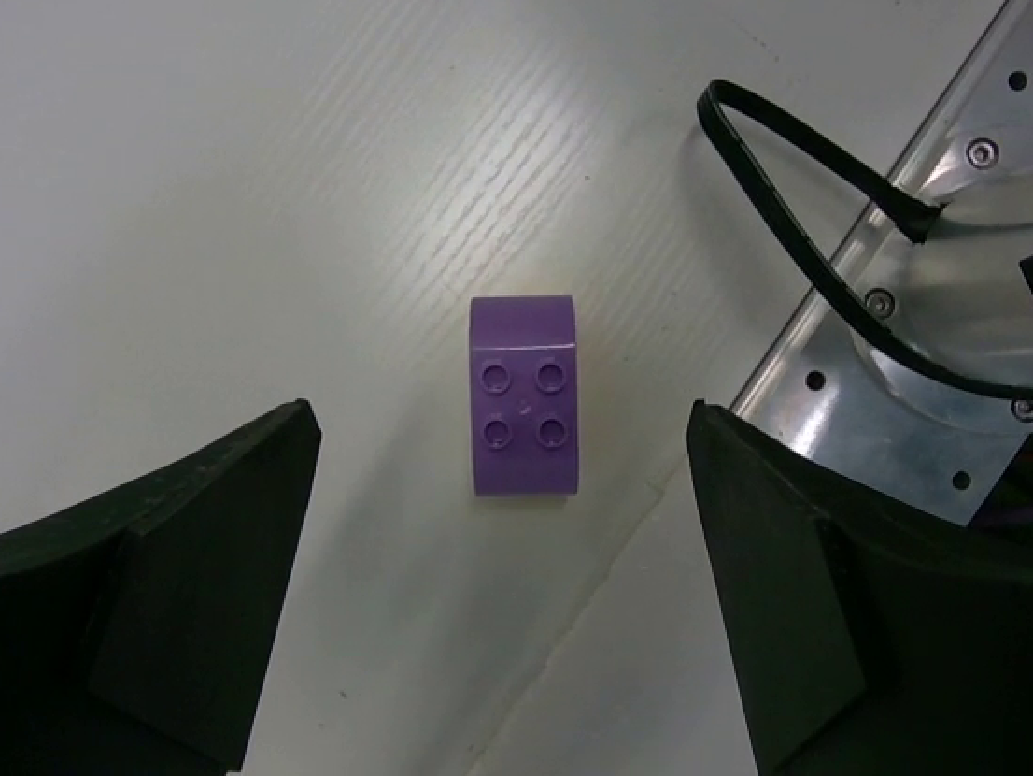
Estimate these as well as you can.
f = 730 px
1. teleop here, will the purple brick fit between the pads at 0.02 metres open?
no
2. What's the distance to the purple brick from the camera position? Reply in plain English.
Depth: 0.217 metres.
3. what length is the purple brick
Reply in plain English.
Best guess, 0.059 metres.
